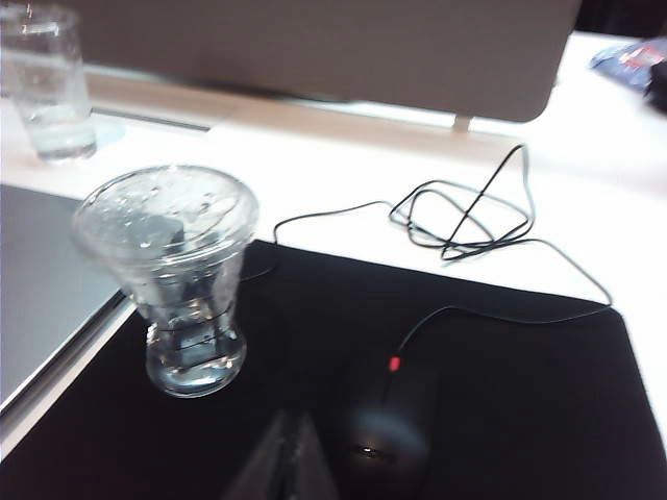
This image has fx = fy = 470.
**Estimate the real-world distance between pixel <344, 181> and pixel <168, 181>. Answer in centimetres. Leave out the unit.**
29.8

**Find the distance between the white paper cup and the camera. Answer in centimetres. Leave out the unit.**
no white paper cup in this image

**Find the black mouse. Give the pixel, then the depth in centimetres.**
<386, 423>, 25.6 cm

